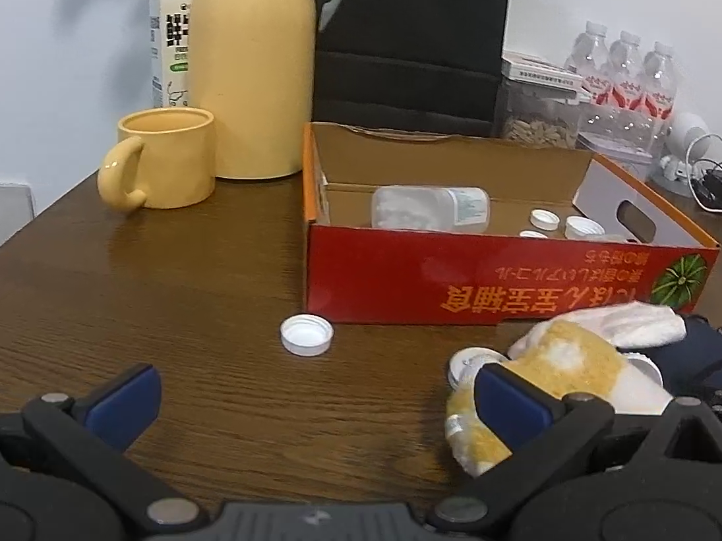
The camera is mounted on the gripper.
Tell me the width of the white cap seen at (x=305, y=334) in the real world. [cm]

I'd put it at 3.1 cm.

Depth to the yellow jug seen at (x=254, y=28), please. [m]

It's 0.438 m away.

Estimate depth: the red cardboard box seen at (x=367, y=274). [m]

Somewhere near 0.287 m.

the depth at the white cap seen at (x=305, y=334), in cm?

Close to 28.4 cm.

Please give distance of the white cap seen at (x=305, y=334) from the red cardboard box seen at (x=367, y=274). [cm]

About 5.0 cm apart.

